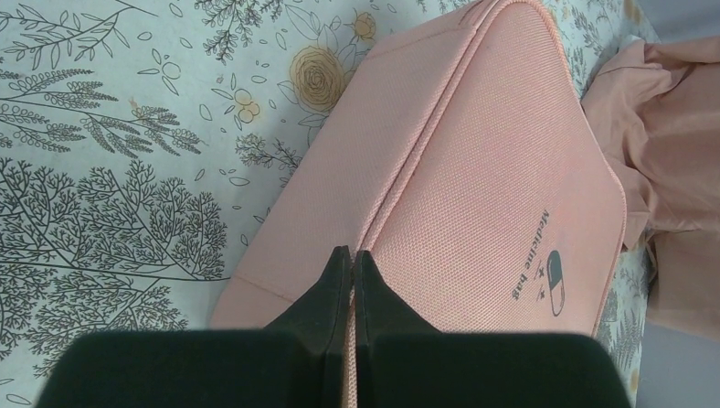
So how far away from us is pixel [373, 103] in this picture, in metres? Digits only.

0.192

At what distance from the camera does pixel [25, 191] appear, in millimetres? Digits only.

156

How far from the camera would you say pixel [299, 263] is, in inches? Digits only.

6.3

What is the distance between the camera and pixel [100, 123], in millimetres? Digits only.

171

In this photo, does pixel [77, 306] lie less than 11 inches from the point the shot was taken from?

yes

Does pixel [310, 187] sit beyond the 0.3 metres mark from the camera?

no

